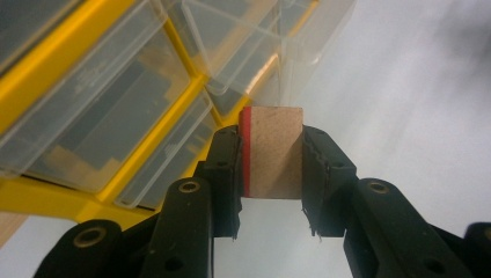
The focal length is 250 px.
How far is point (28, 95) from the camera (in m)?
0.109
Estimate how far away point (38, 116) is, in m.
0.117
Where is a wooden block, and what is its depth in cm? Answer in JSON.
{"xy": [271, 124], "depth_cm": 8.9}
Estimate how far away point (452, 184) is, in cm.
25.8
